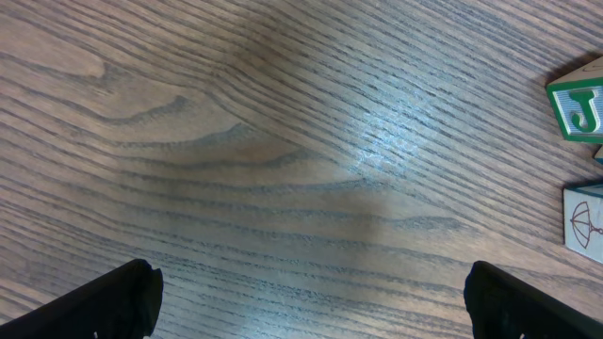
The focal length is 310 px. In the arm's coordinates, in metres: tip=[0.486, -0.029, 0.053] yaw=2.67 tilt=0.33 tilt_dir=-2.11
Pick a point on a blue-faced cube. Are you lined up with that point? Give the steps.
Blue-faced cube: pixel (575, 90)
Going straight down, the gripper lands at: (298, 222)
Gap right in the picture ≈ 0.115 m
Gap up in the picture ≈ 0.063 m
Picture right, in the arm's axes = (cos(yaw), sin(yaw)) = (cos(2.67), sin(2.67)) = (-0.891, 0.454)
Picture up, in the arm's axes = (-sin(yaw), cos(yaw)) = (-0.454, -0.891)
Move = gap right · picture right + gap up · picture up = 0.115 · (-0.891, 0.454) + 0.063 · (-0.454, -0.891) = (-0.131, -0.004) m
Goal = tip + move = (0.486, -0.029) + (-0.131, -0.004) = (0.355, -0.033) m
Distance to move = √((-0.131)² + (-0.004)²) = 0.131 m
Lined up (within 0.02 m)? 0.131 ≥ 0.02, so no
